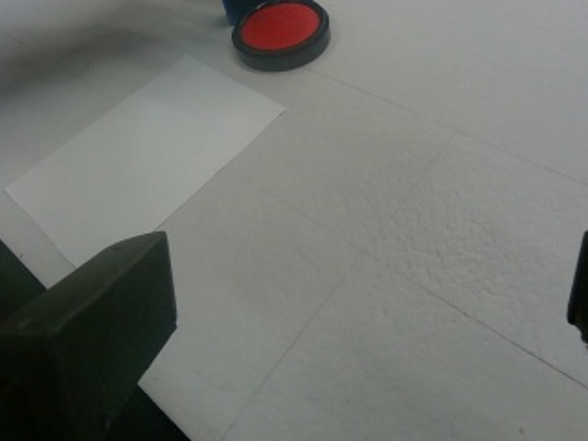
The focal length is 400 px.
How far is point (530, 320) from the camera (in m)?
0.168
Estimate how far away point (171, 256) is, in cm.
20.5
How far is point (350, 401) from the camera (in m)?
0.161
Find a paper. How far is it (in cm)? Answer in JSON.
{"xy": [100, 193], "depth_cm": 23.3}
